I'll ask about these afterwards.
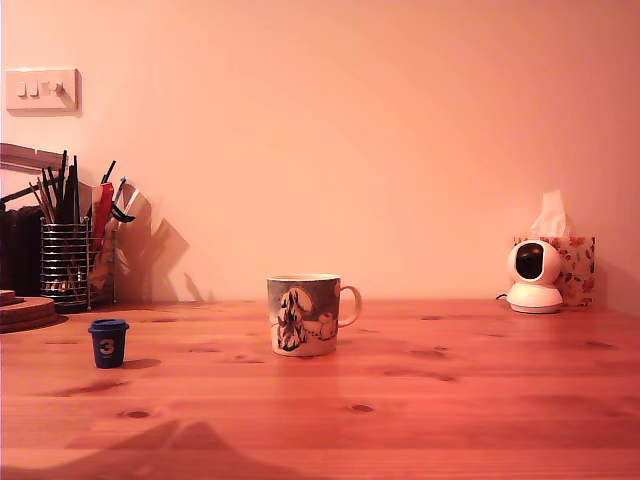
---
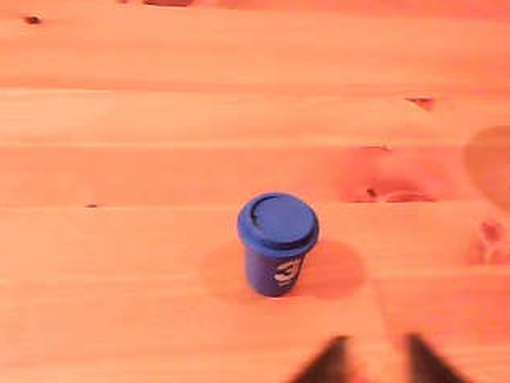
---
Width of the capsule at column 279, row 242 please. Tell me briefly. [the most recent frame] Approximately 3.1 centimetres.
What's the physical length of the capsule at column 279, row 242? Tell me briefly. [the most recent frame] 4.9 centimetres or so.
